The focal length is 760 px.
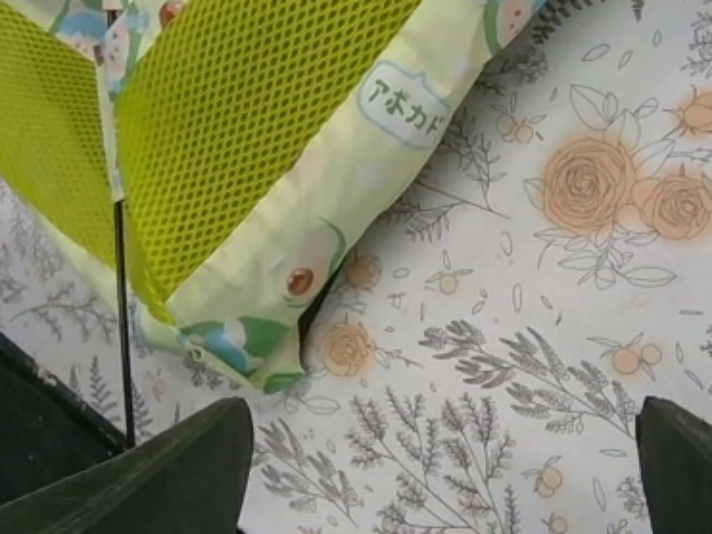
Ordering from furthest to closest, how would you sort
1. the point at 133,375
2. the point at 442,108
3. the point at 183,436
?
the point at 133,375, the point at 442,108, the point at 183,436

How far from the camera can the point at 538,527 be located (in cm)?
31.4

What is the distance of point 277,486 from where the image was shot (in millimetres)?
390

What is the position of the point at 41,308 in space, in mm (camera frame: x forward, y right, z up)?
(501, -197, -27)

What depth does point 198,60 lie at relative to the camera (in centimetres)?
32.6

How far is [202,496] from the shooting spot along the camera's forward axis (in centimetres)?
12.2

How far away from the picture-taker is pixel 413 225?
0.363 meters

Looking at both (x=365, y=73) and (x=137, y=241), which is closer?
(x=365, y=73)

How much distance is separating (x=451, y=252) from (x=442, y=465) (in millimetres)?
99

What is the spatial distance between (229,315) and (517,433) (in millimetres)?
137

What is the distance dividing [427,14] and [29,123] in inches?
10.14

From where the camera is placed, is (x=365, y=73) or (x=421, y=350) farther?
(x=421, y=350)

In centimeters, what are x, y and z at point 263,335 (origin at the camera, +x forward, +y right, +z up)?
(34.5, -4.0, -3.1)

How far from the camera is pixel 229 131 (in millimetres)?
324

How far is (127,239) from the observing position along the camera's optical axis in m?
0.365

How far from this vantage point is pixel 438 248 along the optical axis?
35.4 centimetres

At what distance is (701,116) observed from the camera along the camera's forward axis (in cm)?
29.6

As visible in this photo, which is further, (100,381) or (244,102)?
(100,381)

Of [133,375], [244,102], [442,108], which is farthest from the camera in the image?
[133,375]

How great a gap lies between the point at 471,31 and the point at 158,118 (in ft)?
0.463

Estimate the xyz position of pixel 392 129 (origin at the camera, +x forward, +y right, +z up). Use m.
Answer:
(0.299, 0.015, 0.053)

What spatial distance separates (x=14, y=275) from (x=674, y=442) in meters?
0.483

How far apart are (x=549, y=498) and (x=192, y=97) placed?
0.747 ft
